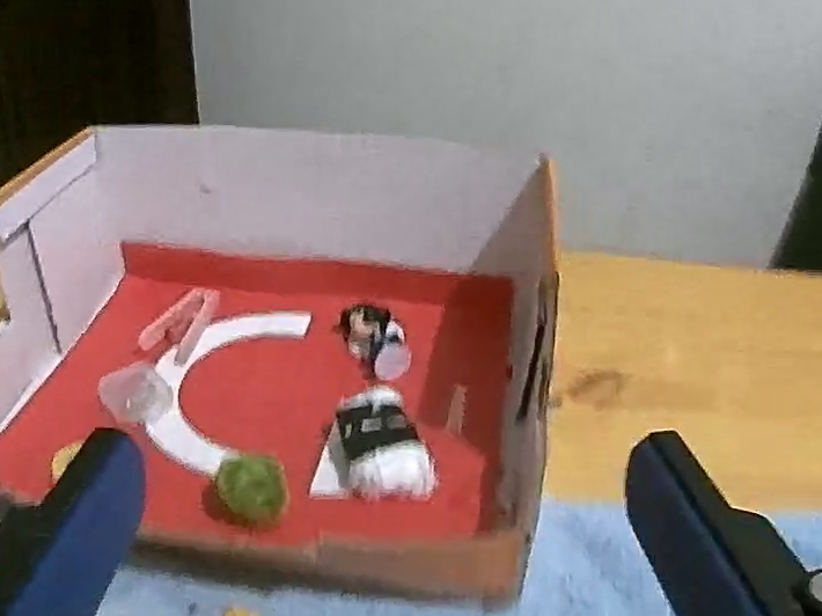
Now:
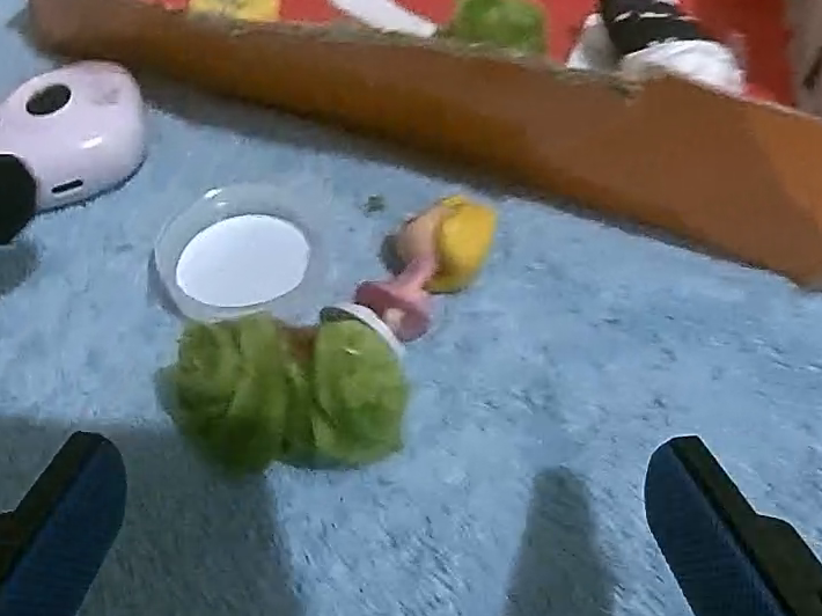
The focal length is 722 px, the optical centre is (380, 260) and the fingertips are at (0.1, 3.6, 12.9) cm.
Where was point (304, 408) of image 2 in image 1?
out of view
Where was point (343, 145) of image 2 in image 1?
[167, 566]
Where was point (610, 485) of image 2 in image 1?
out of view
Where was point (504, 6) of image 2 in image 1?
[250, 469]
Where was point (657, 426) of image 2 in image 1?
out of view
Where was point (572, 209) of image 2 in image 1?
[321, 589]
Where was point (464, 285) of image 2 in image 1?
out of view
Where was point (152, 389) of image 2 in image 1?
out of view
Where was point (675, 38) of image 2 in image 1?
[389, 444]
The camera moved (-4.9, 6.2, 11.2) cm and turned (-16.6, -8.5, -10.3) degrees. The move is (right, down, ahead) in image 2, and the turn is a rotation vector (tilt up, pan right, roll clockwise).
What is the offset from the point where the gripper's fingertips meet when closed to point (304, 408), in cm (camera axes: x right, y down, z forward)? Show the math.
Match in image 1: out of view, so can't triangulate
Depth by eye ≈ 12.1 cm
Right of the camera = (x - centre x) × depth / focal length = (304 - 380) × 12.1 / 722 = -1.3 cm
Down from the camera = (y - centre y) × depth / focal length = (408 - 260) × 12.1 / 722 = 2.5 cm
Offset = (right, down, depth) - fingertips = (-1.3, 2.5, 12.1) - (0.1, 3.6, 12.9) = (-1.4, -1.1, -0.8) cm
Between the fingers? maybe
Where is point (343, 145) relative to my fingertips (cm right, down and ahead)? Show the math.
Match in image 1: (167, 566)
Lens distortion: too large to triangulate
Depth by eye ≈ 19.6 cm
Right of the camera = (x - centre x) × depth / focal length = (343 - 380) × 19.6 / 722 = -1.0 cm
Down from the camera = (y - centre y) × depth / focal length = (145 - 260) × 19.6 / 722 = -3.1 cm
Offset = (right, down, depth) - fingertips = (-1.0, -3.1, 19.6) - (0.1, 3.6, 12.9) = (-1.1, -6.7, 6.7) cm
Between the fingers? no
